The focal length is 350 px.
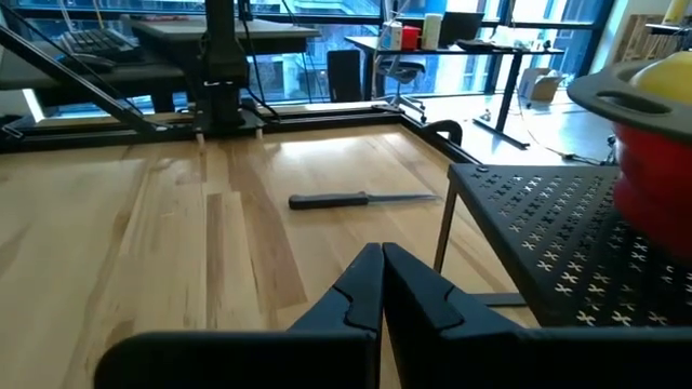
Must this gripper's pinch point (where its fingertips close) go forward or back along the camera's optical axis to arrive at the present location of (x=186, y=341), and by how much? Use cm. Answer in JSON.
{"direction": "back", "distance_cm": 7.5}

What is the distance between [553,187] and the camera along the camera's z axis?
0.810 feet

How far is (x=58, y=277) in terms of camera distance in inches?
13.17

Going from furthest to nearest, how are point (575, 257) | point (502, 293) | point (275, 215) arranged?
point (275, 215), point (502, 293), point (575, 257)

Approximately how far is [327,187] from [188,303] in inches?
10.04

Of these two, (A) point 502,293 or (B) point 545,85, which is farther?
(B) point 545,85

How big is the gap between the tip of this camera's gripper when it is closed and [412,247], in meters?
0.30

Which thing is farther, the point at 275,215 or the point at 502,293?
the point at 275,215

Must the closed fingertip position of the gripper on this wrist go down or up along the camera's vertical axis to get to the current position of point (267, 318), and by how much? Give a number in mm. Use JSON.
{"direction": "down", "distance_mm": 88}

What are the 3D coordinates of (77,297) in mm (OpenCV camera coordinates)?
(-250, 92, 314)

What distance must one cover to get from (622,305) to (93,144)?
29.05 inches

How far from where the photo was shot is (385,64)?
3.31 m

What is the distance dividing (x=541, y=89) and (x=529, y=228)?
4.68 metres

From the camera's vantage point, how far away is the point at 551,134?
137.95 inches

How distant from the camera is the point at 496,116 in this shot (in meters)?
3.68

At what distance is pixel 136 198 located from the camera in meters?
0.47

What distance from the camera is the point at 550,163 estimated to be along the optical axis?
2.92m

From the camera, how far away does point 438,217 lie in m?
0.46

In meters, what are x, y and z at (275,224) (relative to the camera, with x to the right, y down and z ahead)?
(-0.095, 0.035, 0.431)

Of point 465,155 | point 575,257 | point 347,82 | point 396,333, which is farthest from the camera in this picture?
point 347,82

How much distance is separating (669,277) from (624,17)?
18.441 feet

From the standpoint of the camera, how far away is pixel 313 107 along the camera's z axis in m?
0.82

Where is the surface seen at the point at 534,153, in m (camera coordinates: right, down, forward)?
(1.597, -0.370, 3.068)

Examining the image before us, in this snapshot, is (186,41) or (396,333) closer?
(396,333)

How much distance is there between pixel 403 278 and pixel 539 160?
3292mm

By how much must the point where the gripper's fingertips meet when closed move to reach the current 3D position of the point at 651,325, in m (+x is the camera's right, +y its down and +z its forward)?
(0.111, 0.034, 0.032)

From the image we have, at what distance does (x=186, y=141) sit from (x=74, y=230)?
0.29 metres
